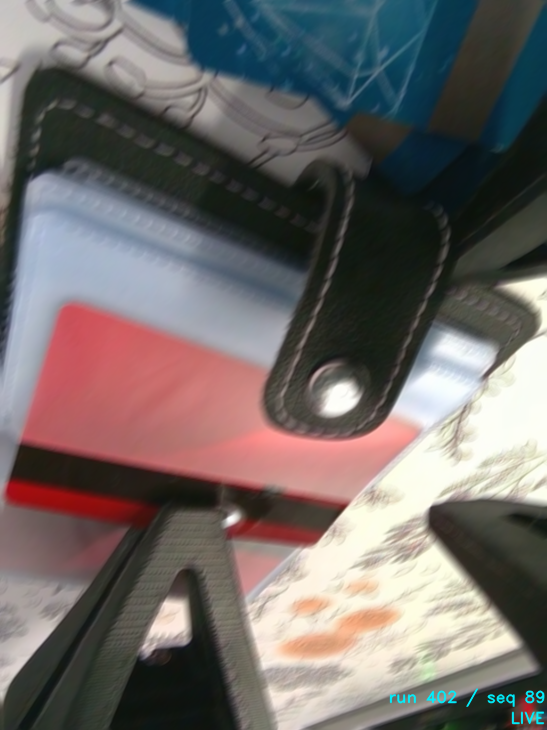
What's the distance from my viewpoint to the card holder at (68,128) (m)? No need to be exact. 0.07 metres
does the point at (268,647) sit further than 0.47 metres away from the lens no
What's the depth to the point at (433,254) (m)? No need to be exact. 0.07 metres
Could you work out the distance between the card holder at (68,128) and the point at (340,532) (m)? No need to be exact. 0.14 metres
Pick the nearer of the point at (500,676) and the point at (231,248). the point at (231,248)
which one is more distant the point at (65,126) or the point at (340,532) the point at (340,532)
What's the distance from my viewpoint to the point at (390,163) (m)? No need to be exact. 0.08 metres
